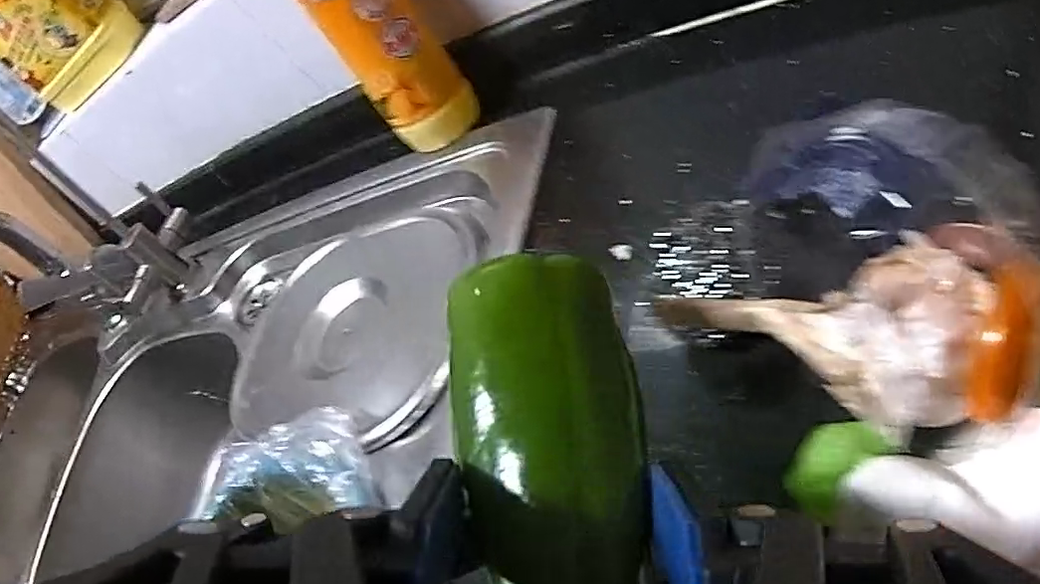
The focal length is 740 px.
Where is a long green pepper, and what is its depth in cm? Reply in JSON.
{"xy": [547, 420], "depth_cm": 14.2}
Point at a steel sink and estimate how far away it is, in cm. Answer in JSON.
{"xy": [289, 340], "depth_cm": 47.7}
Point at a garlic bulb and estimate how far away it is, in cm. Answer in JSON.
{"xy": [906, 330], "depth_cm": 18.2}
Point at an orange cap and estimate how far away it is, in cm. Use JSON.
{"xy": [1000, 355], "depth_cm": 16.5}
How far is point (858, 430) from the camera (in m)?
0.206
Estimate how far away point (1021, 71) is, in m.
0.275
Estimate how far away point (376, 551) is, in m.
0.098
